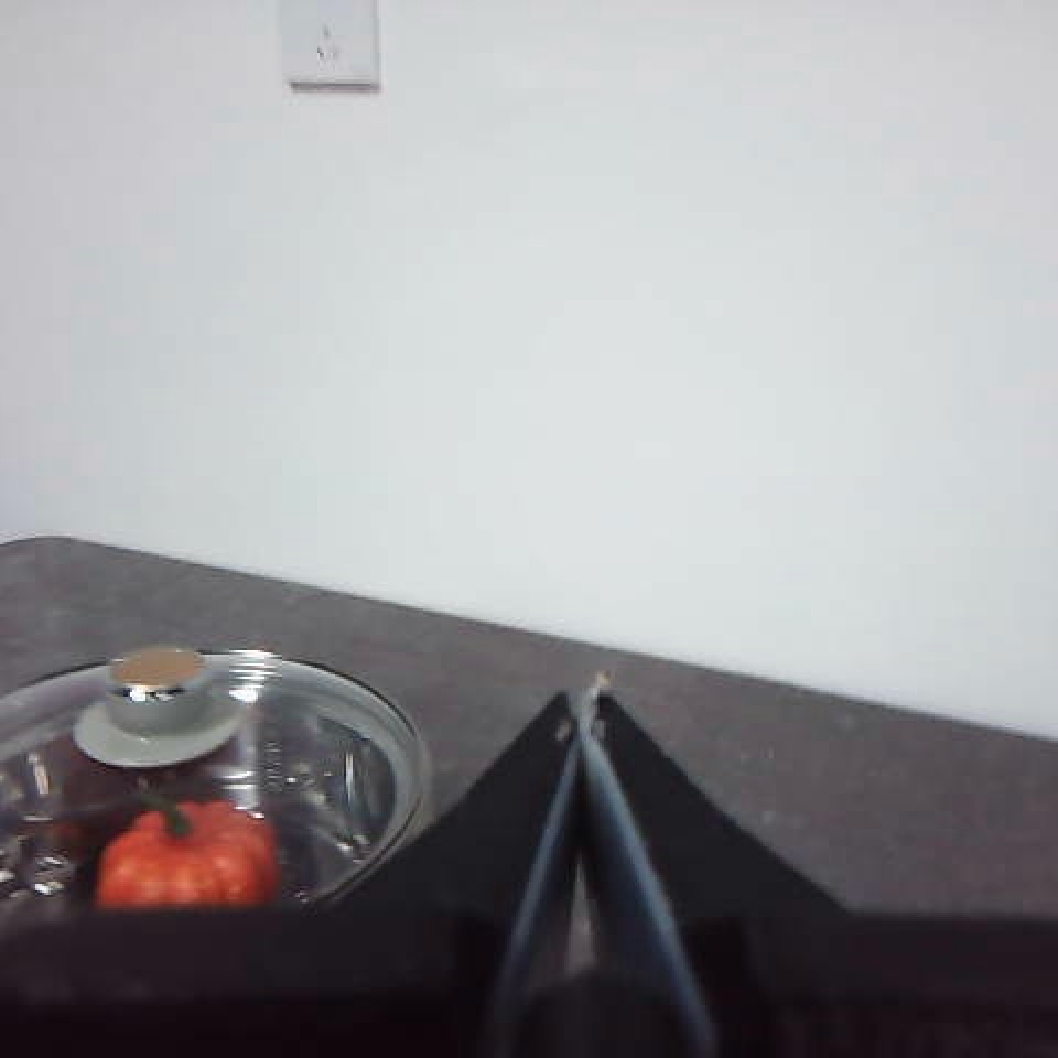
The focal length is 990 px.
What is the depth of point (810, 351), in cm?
76.8
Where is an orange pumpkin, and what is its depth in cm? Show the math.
Pixel: (186, 856)
Opposite edges: (101, 857), (277, 852)
Span in pixels = sqrt((277 - 101)^2 + (857 - 852)^2) = 176 px
Actual span ≈ 7.9 cm
Depth = focal length * actual span / span in pixels = 990 * 7.9 / 176 = 44.4 cm
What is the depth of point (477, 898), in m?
0.080
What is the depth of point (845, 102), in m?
0.703
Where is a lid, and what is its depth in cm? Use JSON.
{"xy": [148, 781], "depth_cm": 43.5}
